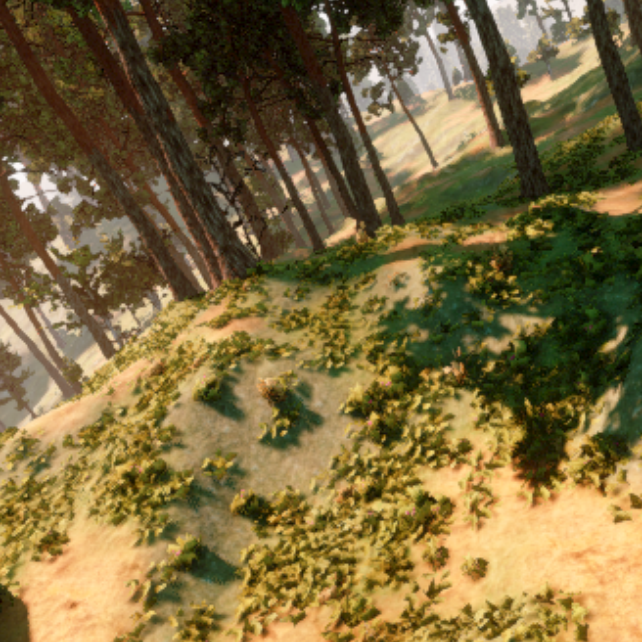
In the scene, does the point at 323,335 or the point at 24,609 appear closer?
the point at 24,609

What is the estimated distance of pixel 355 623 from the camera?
9524mm

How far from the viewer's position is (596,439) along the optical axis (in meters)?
9.54

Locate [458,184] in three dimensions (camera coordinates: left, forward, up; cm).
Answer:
(-923, 4024, 902)

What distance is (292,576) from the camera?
1117cm

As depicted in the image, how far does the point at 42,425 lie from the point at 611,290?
44.9 feet

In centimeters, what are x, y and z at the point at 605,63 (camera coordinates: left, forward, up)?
(-996, 2039, 901)

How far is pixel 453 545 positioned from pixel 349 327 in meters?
6.78

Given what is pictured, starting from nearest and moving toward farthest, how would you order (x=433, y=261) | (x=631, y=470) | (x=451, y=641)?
(x=451, y=641), (x=631, y=470), (x=433, y=261)

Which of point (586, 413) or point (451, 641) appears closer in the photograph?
point (451, 641)

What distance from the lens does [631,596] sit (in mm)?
7018

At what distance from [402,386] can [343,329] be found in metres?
2.76

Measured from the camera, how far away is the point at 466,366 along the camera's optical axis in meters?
13.2

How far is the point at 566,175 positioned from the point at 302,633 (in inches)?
745

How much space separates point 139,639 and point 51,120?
49.4 metres

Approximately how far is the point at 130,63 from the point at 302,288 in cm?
758

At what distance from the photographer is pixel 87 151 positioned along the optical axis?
94.2ft

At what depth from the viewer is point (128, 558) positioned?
1208 centimetres

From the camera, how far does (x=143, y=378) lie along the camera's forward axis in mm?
16528

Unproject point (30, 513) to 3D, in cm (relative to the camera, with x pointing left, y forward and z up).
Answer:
(604, 1457, -408)

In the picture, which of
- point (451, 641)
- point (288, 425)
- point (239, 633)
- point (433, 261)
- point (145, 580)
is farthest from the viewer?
point (433, 261)

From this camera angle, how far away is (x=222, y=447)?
14.0 metres

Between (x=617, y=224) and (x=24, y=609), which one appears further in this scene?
(x=617, y=224)
